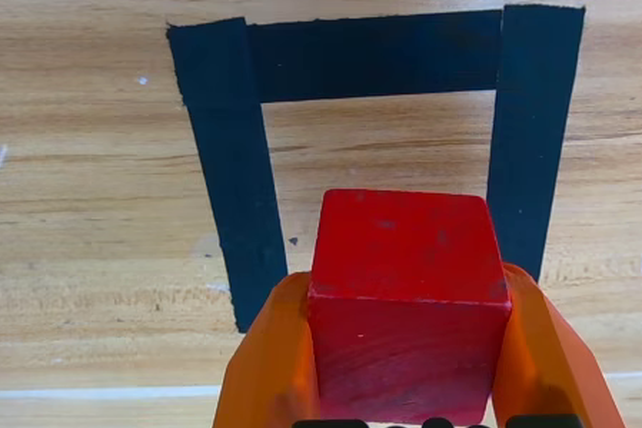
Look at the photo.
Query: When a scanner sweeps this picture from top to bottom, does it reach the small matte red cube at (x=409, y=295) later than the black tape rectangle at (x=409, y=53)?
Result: yes
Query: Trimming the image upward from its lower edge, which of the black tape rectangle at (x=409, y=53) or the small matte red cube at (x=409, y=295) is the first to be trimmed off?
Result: the small matte red cube
